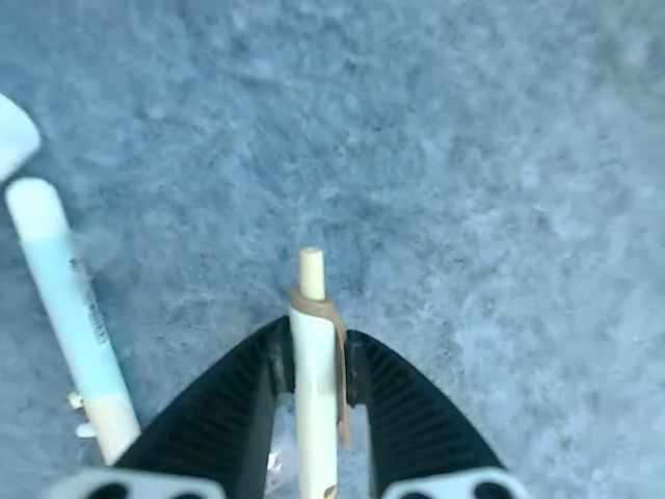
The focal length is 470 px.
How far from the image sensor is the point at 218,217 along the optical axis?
0.411 ft

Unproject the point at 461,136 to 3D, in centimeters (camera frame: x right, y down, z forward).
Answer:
(2.9, -2.8, 11.8)

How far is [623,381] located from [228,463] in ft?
0.413

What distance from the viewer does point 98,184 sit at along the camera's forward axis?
0.400 ft

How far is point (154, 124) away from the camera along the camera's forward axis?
11.6 centimetres

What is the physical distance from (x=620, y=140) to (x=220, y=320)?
118 mm

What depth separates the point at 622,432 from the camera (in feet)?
0.506

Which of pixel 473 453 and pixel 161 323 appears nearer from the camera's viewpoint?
pixel 473 453

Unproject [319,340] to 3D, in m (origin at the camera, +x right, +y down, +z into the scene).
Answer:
(-0.007, 0.023, 0.118)

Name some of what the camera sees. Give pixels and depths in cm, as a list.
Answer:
- cream pen [309, 271]: 12.1 cm

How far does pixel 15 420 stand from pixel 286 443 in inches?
3.45

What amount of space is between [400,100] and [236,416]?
81 millimetres

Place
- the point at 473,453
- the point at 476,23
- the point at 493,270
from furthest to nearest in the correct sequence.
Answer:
the point at 493,270, the point at 476,23, the point at 473,453

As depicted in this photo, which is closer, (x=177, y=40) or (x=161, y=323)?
(x=177, y=40)

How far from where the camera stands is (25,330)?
5.45 inches

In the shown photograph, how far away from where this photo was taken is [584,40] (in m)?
0.110

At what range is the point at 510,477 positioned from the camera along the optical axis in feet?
0.247

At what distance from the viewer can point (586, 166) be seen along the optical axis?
12.1cm
